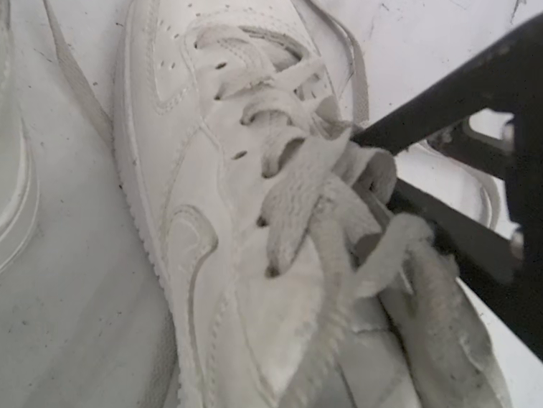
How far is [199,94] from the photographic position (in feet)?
0.498

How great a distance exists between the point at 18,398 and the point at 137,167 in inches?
3.19

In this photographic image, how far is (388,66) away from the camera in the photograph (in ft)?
0.912

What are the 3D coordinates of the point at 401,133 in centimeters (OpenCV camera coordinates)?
(3.5, -1.8, 13.3)

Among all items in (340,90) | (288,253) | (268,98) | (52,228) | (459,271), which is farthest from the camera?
(340,90)

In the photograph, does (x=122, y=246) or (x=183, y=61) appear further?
(x=122, y=246)

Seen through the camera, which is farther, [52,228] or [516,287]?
[52,228]

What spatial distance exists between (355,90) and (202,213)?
0.535 feet

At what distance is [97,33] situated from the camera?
8.39 inches

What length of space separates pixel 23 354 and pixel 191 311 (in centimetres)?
8.4

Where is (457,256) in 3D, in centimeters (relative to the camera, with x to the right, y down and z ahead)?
(4.6, 1.2, 12.6)

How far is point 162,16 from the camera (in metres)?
0.174

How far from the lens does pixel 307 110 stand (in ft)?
0.515

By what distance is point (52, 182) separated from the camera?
0.183 meters

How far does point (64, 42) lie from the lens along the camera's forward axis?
0.205 meters

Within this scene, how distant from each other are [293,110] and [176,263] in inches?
2.23

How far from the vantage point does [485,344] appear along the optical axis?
11.5 centimetres

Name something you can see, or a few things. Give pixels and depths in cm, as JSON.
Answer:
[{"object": "white sneaker", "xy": [224, 164], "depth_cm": 12.8}]
